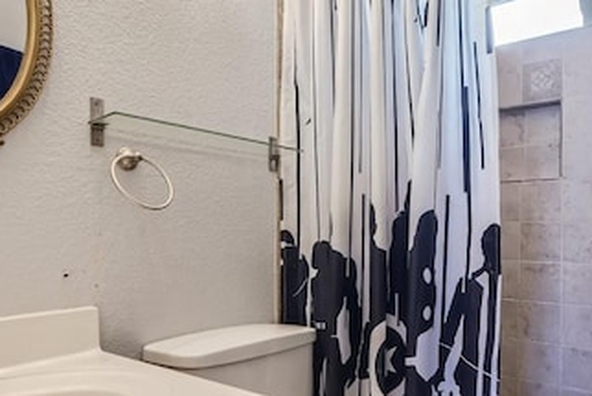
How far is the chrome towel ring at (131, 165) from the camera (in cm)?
122.0
